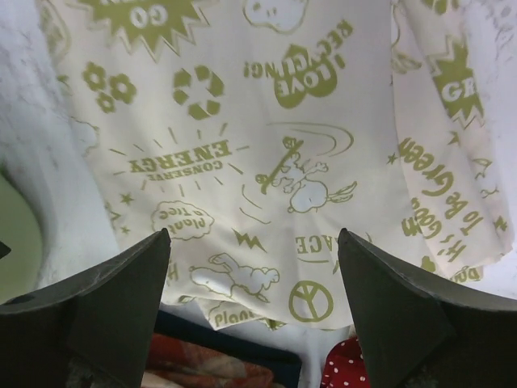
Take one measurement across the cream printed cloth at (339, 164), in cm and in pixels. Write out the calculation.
Real size ≈ 26.5 cm
Edge pixels: (89, 164), (493, 164)
Apparent size = 493 - 89 = 404 px
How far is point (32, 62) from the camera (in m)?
0.281
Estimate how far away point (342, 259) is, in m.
0.142
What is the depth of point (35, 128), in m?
0.302
